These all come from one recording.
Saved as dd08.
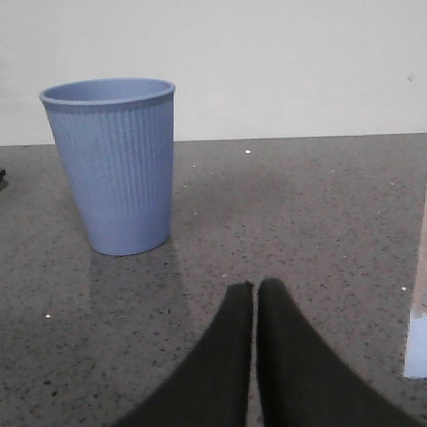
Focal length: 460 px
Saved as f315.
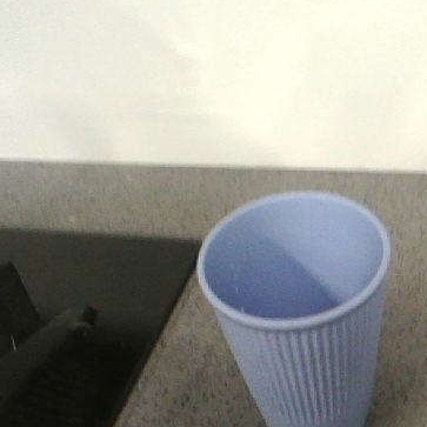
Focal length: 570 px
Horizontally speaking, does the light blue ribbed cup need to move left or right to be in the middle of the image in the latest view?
left
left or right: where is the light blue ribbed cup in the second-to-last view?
left
